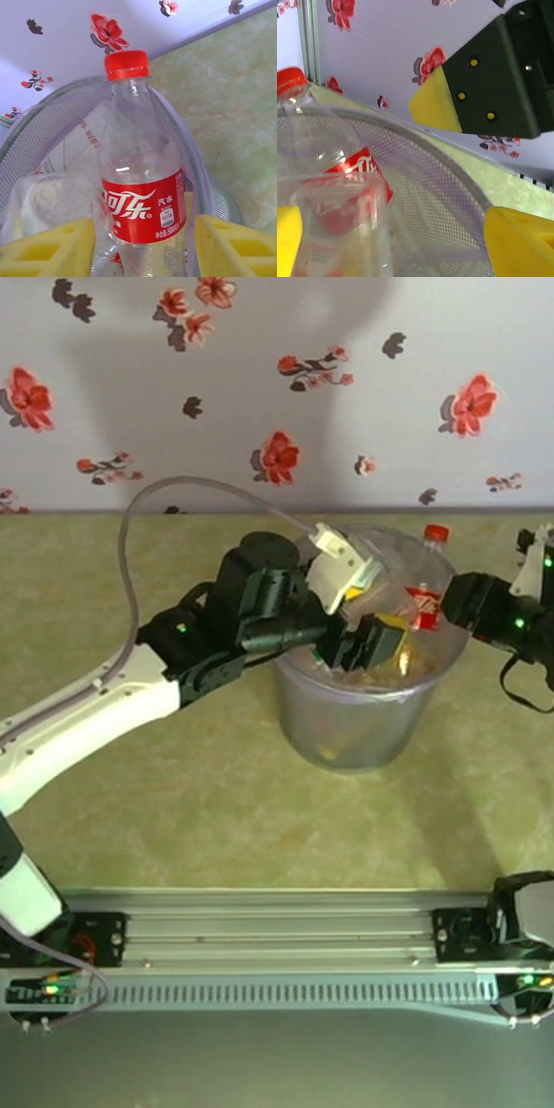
> left or right of the gripper, the bottle at 345,182?
Left.
> How far away from the viewer does the bottle at 345,182 sit?
0.175m.
